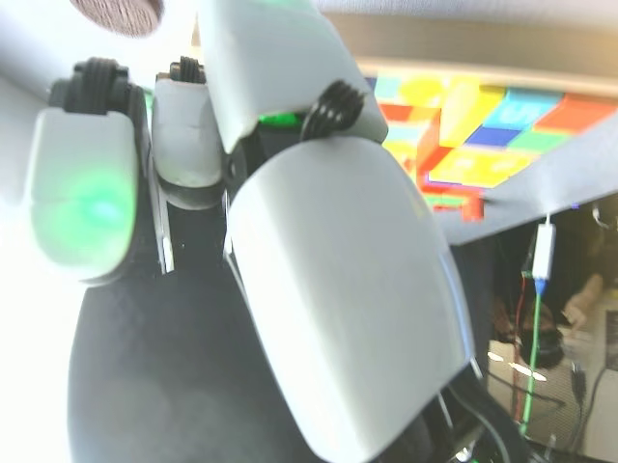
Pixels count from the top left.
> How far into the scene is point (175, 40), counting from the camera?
7.2 inches
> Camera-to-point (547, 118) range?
6.5 inches
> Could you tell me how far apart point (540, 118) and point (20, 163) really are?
15.3 inches
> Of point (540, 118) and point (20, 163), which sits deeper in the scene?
point (20, 163)
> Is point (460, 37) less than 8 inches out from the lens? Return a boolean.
true
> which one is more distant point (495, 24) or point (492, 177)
point (492, 177)
